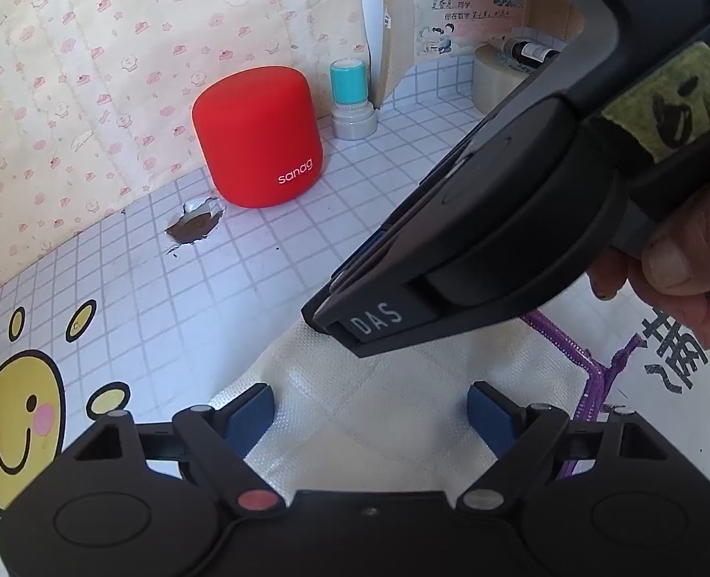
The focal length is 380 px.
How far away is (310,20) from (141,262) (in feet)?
0.71

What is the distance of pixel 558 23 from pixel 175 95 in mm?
351

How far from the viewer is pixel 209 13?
0.20 m

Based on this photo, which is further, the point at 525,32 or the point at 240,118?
the point at 525,32

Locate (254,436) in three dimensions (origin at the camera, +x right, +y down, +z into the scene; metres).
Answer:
(-0.035, 0.051, 0.122)

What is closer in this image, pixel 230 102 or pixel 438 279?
pixel 438 279

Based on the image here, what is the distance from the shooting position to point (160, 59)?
20.4 cm

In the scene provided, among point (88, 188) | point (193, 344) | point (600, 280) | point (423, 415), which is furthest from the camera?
point (88, 188)

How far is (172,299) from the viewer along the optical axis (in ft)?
0.69

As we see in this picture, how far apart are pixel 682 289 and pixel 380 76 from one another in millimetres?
301

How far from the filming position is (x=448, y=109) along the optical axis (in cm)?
31.2

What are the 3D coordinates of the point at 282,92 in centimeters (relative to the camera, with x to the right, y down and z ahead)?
(-4.3, -11.4, 19.8)

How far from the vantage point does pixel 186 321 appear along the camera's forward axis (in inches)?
7.86

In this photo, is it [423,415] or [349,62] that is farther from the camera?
[349,62]

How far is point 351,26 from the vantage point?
0.858 ft

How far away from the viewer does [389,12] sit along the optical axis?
0.24 m

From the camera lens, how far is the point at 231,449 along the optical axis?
2.96 inches

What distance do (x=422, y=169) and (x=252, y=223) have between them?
0.405 ft

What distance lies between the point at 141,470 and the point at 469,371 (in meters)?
0.13

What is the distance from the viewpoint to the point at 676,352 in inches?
6.15

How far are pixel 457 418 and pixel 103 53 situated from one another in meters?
0.30

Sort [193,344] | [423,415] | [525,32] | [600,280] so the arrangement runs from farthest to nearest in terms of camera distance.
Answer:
[525,32]
[193,344]
[423,415]
[600,280]

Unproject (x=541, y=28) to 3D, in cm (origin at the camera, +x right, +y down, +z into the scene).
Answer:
(18.6, -26.7, 28.7)
